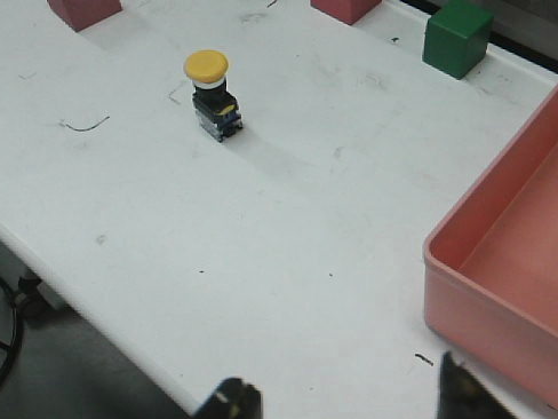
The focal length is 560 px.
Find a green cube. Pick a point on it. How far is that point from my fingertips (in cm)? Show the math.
Where the fingertips would meet: at (349, 416), depth ≈ 11.7 cm
Green cube: at (459, 31), depth ≈ 54.2 cm
Ahead = object depth - fingertip depth = 54.2 - 11.7 = 42.5 cm
Right of the fingertips ≈ 11.6 cm
Down from the fingertips ≈ -25.2 cm
Straight-line distance = √(ahead² + right² + down²) = √(42.5² + 11.6² + (-25.2)²) = 50.8 cm
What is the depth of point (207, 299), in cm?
44.9
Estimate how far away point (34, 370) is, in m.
1.228
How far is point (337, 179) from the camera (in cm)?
51.5
